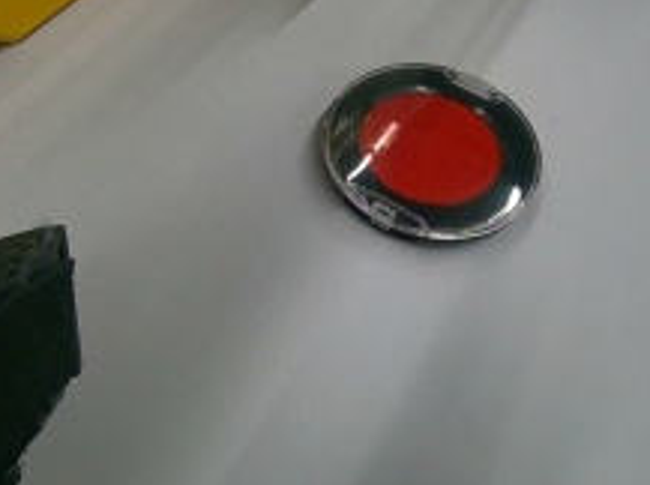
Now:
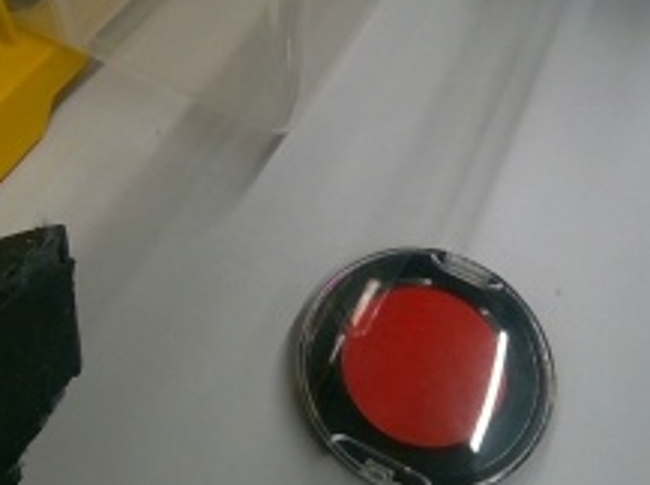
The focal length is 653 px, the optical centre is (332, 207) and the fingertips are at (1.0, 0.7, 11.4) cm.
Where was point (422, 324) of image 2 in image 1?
[432, 118]
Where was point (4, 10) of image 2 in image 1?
out of view
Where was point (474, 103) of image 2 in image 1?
out of view
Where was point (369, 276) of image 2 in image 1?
[391, 81]
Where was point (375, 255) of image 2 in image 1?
[398, 66]
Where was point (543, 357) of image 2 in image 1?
[534, 151]
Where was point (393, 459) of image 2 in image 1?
[398, 204]
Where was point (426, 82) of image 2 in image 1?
out of view
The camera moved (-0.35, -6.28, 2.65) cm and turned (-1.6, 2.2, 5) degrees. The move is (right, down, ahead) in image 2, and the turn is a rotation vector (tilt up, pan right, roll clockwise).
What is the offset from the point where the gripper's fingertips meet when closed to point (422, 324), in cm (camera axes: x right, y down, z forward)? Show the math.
Same point in image 1: (432, 118)
Lens distortion: small
Without the rotation = (432, 118) rotated by (1.6, -2.2, -5) degrees = (398, 93)
Shift in y = 93 - 324 = -231 px
Pixels from centre = 93 - 207 = -114 px
Depth = (focal length * move down - pixels from centre * move ahead) / shift = (653 * (-6.28) - (-114) * 2.65) / (-231) = (-4100.84 - (-302.1)) / (-231) = -3798.74 / (-231) = 16.4 cm
Right of the camera = (x - centre x) * depth / focal length = (422 - 332) * 16.4 / 653 = 2.3 cm
Down from the camera = (y - centre y) * depth / focal length = (324 - 207) * 16.4 / 653 = 2.9 cm
From the fingertips = (right, down, depth) - fingertips = (2.3, 2.9, 16.4) - (1.0, 0.7, 11.4) = (1.3, 2.2, 5.0) cm
Is that point where the fingertips would close? no
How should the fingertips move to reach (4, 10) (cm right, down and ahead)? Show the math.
Same point in image 1: out of view, so can't triangulate
Estimated depth: about 17.7 cm
Right of the camera = (x - centre x) * depth / focal length = (4 - 332) * 17.7 / 653 = -8.9 cm
Down from the camera = (y - centre y) * depth / focal length = (10 - 207) * 17.7 / 653 = -5.3 cm
From the fingertips = (right, down, depth) - fingertips = (-8.9, -5.3, 17.7) - (1.0, 0.7, 11.4) = (-9.9, -6.0, 6.3) cm
Is that point where the fingertips would close? no
